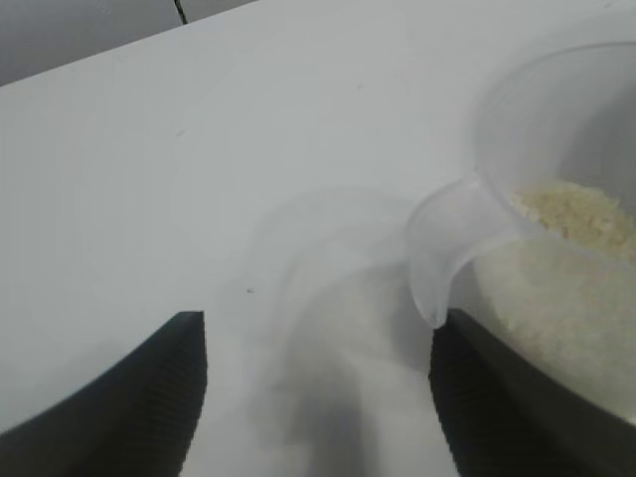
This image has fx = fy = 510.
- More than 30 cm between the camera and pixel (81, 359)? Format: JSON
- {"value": false}
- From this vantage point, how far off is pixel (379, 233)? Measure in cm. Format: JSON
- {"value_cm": 21.9}
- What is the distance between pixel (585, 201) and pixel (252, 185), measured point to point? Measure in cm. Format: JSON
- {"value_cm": 14.6}
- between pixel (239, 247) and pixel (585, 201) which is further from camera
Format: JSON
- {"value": "pixel (239, 247)"}
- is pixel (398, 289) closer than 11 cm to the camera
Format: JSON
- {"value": false}
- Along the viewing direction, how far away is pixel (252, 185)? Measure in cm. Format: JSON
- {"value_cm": 25.1}
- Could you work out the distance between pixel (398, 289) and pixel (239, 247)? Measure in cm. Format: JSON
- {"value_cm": 7.3}
